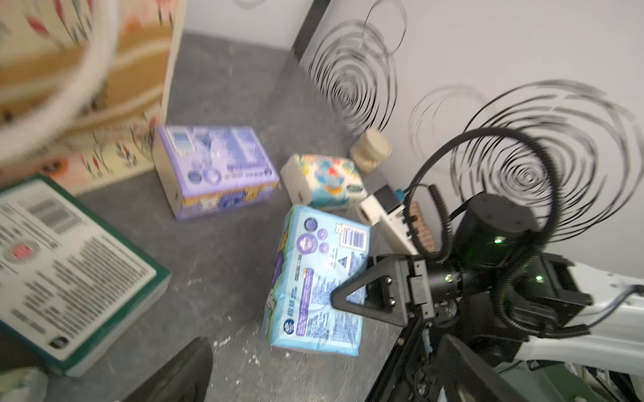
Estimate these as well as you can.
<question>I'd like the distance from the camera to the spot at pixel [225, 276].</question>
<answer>31.7 centimetres</answer>
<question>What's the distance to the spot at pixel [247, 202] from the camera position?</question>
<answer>37.9 centimetres</answer>
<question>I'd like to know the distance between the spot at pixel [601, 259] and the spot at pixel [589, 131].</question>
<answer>25.1 centimetres</answer>
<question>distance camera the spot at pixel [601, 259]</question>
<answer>49.9 centimetres</answer>
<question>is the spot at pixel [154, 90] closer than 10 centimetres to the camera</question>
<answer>No</answer>
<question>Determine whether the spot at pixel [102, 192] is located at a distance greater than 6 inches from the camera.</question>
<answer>Yes</answer>
